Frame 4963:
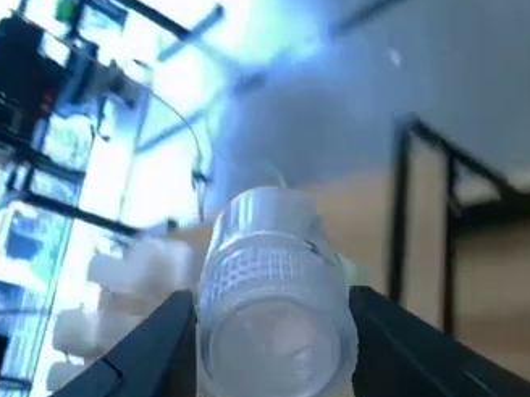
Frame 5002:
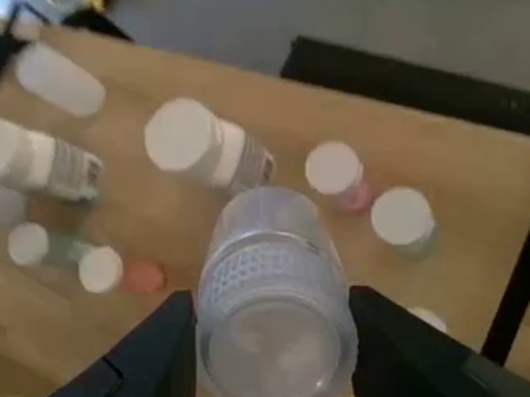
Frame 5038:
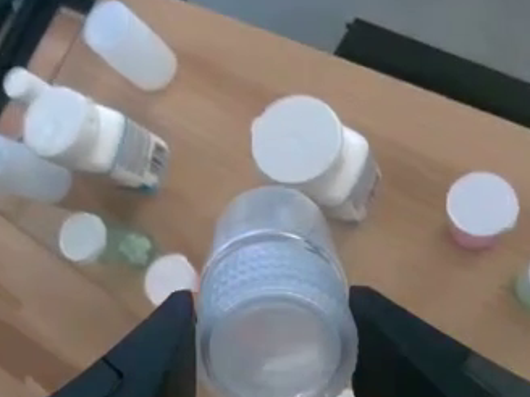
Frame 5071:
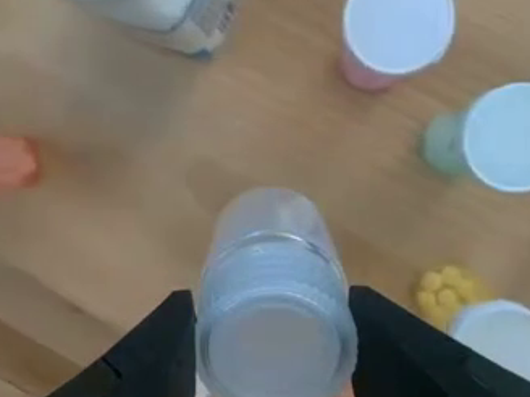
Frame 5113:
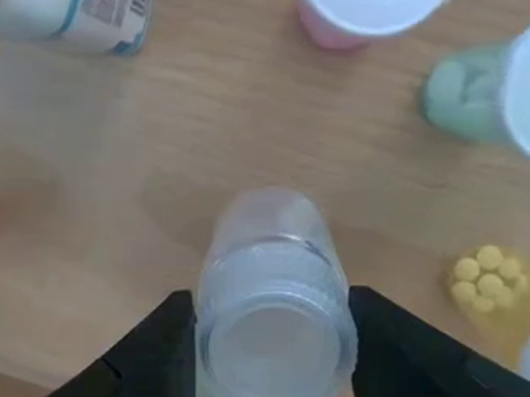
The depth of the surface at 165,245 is 0.16m.
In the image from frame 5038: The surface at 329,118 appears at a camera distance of 0.22m.
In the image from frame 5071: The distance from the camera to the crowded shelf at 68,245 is 0.21m.
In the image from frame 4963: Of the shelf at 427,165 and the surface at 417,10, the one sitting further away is the surface at 417,10.
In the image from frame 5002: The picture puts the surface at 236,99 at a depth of 0.36m.
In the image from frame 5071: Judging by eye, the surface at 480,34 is 0.19m from the camera.
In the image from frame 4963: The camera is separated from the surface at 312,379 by 0.09m.
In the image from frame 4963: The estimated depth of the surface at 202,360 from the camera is 0.09m.
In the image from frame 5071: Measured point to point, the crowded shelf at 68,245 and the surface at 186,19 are 0.11m apart.
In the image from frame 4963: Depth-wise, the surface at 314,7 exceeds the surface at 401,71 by 0.56m.
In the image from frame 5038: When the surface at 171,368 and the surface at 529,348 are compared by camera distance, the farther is the surface at 529,348.
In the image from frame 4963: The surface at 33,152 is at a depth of 2.24m.
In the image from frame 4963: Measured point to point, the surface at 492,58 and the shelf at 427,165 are 1.39m apart.
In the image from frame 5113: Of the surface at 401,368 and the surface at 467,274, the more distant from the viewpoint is the surface at 467,274.
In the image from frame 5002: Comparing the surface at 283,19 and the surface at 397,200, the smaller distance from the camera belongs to the surface at 397,200.
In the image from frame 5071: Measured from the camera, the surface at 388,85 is 0.19m away.
